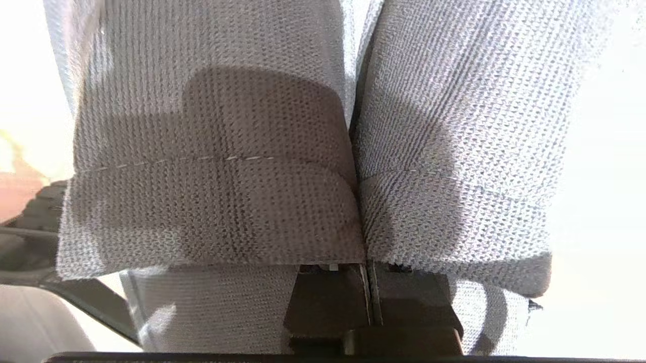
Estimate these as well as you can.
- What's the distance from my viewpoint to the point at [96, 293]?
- Roughly 26.6 centimetres from the viewpoint.
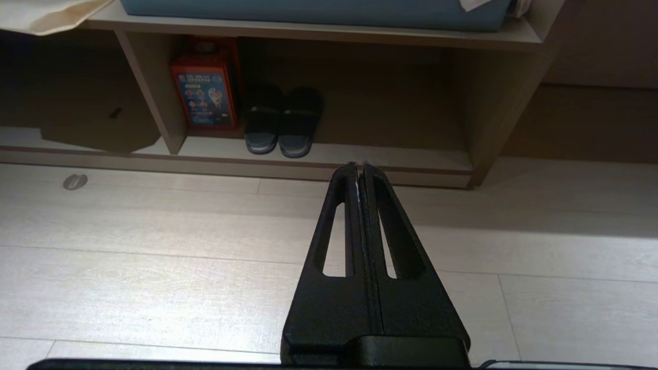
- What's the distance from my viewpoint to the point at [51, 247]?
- Roughly 80.2 centimetres from the viewpoint.
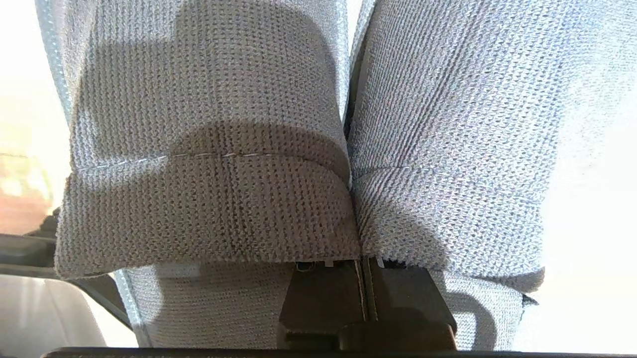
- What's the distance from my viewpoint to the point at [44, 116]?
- Roughly 48.6 centimetres from the viewpoint.
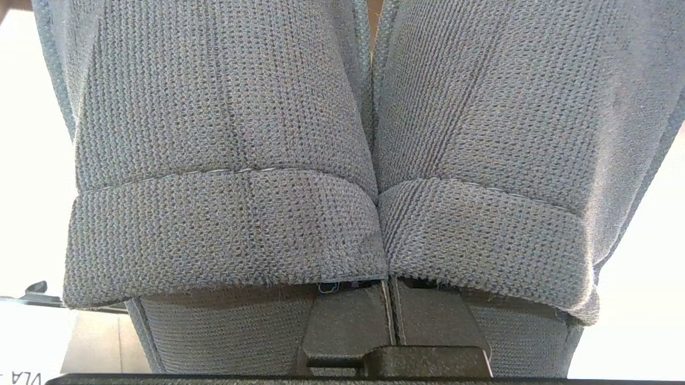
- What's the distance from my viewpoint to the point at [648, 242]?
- Roughly 65.3 centimetres from the viewpoint.
